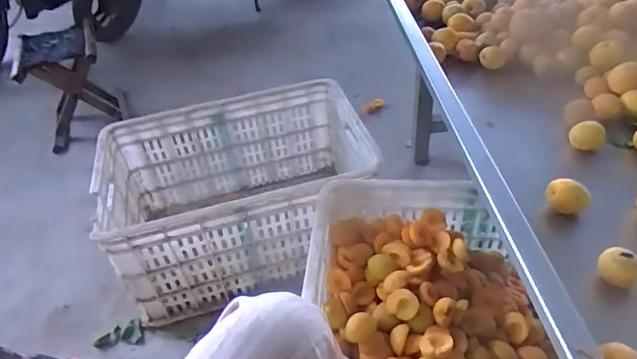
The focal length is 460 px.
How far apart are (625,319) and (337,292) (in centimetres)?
39.8

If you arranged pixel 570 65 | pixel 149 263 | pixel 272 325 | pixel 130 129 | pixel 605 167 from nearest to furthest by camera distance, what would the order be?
pixel 272 325 < pixel 605 167 < pixel 570 65 < pixel 149 263 < pixel 130 129

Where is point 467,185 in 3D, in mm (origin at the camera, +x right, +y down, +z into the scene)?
(246, 10, 754)

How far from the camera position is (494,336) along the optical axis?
68.5 cm

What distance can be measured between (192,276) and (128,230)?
0.573 feet

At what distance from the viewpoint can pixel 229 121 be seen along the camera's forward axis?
3.391 feet

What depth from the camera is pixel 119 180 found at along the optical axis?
3.347 feet

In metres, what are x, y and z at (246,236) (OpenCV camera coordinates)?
(-0.134, 0.106, 0.849)

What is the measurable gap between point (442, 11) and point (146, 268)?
0.765 meters

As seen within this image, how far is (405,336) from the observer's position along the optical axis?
65.4 cm

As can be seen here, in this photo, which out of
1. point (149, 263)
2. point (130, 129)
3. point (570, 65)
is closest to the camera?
point (570, 65)

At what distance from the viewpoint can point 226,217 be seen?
2.604 ft

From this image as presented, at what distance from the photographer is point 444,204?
77.7 centimetres

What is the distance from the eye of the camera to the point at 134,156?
0.993m

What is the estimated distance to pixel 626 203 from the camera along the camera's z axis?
591mm

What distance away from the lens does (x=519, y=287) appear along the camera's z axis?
822 millimetres

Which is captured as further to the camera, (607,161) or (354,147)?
(354,147)

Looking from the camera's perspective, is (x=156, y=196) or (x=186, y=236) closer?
(x=186, y=236)

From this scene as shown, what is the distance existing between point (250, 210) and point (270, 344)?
467 mm

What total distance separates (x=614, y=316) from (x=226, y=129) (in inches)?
32.07

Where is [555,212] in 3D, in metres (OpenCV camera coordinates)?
(0.279, 0.039, 0.538)

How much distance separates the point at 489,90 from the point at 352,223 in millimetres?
329

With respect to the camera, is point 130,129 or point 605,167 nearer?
point 605,167
